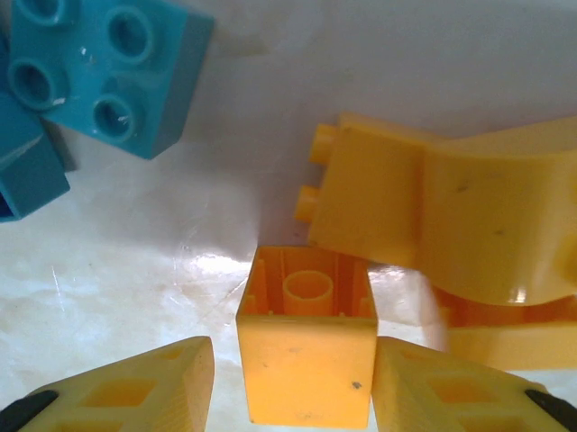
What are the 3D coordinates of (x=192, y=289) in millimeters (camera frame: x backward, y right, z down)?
(-116, -32, 23)

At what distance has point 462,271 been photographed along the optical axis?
73 mm

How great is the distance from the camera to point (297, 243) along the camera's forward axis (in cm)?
10.6

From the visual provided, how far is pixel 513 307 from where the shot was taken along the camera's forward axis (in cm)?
7.5

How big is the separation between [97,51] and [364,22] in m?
0.056

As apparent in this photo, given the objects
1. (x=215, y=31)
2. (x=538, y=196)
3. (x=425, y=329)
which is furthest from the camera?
(x=425, y=329)

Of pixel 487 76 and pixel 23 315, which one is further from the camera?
pixel 23 315

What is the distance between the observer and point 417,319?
0.379 ft

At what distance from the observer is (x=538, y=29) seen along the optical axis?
7.7 centimetres

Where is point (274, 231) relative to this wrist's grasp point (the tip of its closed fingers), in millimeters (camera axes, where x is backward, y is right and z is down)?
(-11, -5, -32)

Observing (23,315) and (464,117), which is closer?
(464,117)

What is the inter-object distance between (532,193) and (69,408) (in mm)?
87

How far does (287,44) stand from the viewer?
0.082 metres

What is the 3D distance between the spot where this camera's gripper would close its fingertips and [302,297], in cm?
1.5

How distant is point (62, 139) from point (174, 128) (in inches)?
1.44

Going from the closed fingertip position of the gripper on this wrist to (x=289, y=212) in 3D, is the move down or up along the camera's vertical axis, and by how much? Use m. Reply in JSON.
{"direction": "up", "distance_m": 0.037}

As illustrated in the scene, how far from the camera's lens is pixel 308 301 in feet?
0.299

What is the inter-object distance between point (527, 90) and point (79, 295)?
14.6 cm

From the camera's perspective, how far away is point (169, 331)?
0.412ft

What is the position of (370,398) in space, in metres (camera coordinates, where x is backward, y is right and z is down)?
(-0.091, 0.021, 0.046)

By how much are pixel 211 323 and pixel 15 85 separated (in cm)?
8.7

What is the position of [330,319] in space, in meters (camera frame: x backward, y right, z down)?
(-0.082, 0.010, 0.023)

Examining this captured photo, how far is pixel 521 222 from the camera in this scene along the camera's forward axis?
63 mm

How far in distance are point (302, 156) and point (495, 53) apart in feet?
0.165

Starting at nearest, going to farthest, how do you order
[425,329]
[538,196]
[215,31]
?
[538,196], [215,31], [425,329]

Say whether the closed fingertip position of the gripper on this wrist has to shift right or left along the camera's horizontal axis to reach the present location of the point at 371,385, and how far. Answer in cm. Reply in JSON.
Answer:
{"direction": "right", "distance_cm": 2.0}
